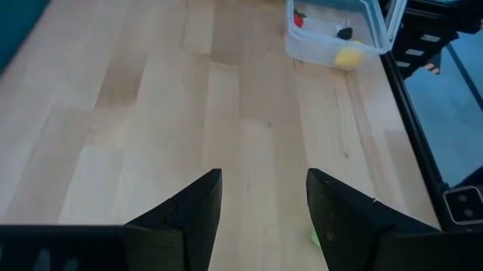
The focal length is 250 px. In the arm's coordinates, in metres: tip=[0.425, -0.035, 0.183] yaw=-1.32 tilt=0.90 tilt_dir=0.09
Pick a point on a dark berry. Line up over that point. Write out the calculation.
Dark berry: pixel (345, 33)
Going straight down, the gripper lands at: (220, 239)
Gap right in the picture: about 0.212 m
Gap up in the picture: about 0.357 m
Picture right, in the arm's axes = (cos(yaw), sin(yaw)) = (cos(-1.32), sin(-1.32)) = (0.248, -0.969)
Picture up, in the arm's axes = (-sin(yaw), cos(yaw)) = (0.969, 0.248)
Move = gap right * picture right + gap up * picture up = 0.212 * (0.248, -0.969) + 0.357 * (0.969, 0.248) = (0.399, -0.117) m
New position = tip + move = (0.425, -0.035) + (0.399, -0.117) = (0.824, -0.152) m
Length of the move = sqrt(0.399^2 + (-0.117)^2) = 0.416 m
Already lined up (within 0.02 m)? 0.416 >= 0.02, so no
